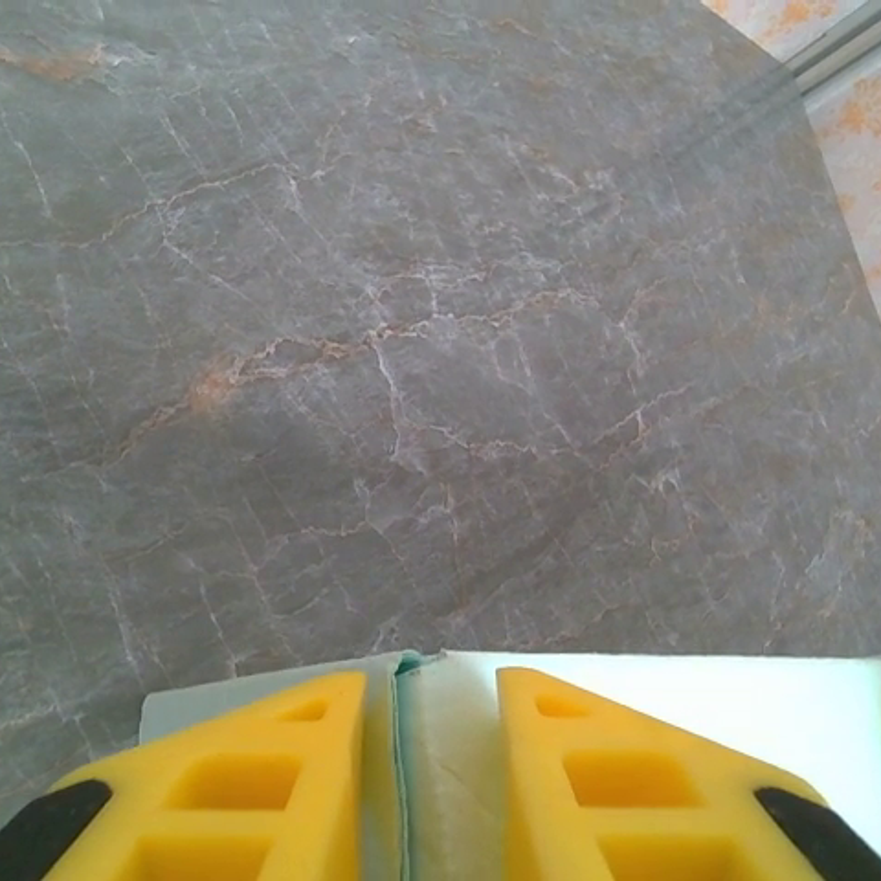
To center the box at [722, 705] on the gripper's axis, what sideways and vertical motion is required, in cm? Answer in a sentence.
The alignment correction needed for the box at [722, 705] in the tool frame is 5.4 centimetres to the right and 2.8 centimetres down.
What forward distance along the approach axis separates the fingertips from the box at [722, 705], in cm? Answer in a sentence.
Along the gripper's pointing direction, the box at [722, 705] lies ahead of the fingertips by 2.8 centimetres.
